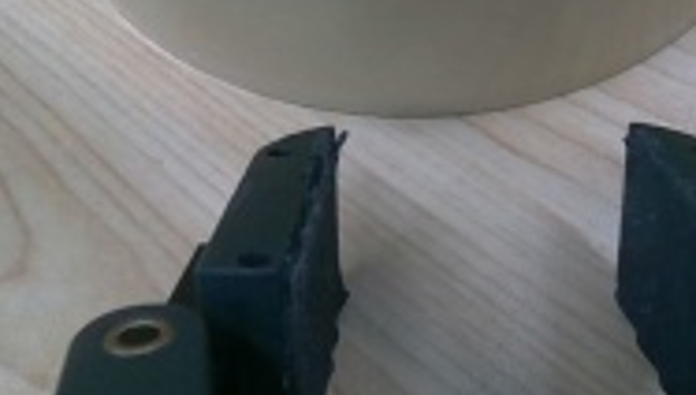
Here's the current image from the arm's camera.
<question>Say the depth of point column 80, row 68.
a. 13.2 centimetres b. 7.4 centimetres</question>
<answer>a</answer>
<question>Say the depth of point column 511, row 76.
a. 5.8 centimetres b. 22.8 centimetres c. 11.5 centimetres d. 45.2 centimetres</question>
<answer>c</answer>
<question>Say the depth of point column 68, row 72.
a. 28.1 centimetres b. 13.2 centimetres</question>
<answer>b</answer>
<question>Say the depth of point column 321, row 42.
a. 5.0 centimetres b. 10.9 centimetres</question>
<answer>b</answer>
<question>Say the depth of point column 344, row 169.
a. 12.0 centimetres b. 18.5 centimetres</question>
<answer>a</answer>
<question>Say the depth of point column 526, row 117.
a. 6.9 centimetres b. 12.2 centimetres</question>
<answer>b</answer>
